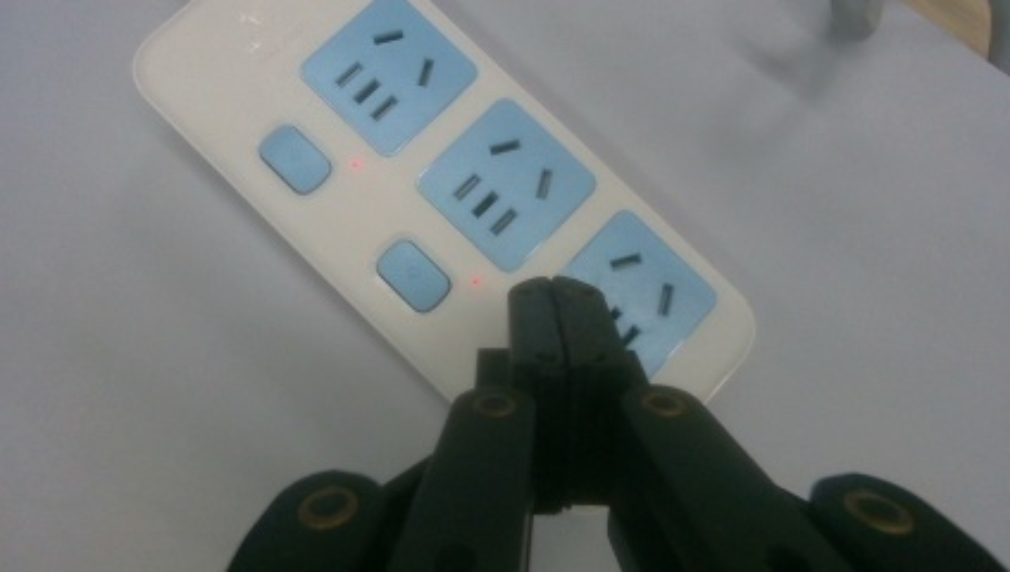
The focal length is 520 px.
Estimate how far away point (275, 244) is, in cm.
15.5
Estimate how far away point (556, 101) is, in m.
0.17
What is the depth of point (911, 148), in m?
0.17
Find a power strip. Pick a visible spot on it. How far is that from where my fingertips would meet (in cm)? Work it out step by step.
Where the fingertips would meet: pixel (545, 316), depth ≈ 11.2 cm
Power strip: pixel (406, 163), depth ≈ 13.0 cm
Ahead = object depth - fingertip depth = 13.0 - 11.2 = 1.8 cm
Right of the fingertips ≈ -3.3 cm
Down from the fingertips ≈ -3.7 cm
Distance = √(ahead² + right² + down²) = √(1.8² + (-3.3)² + (-3.7)²) = 5.3 cm
